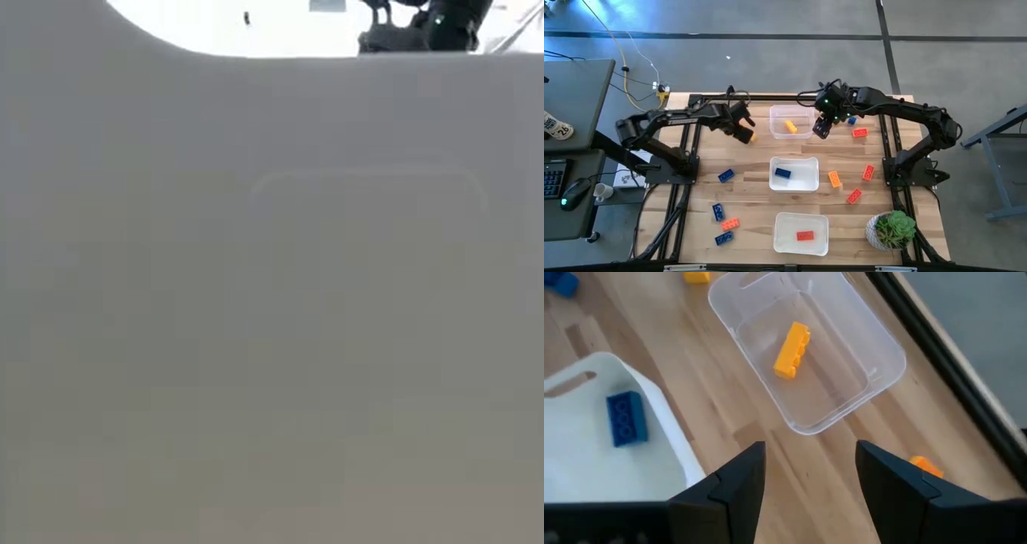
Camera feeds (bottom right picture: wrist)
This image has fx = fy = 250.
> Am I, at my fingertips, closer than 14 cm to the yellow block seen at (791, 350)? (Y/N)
N
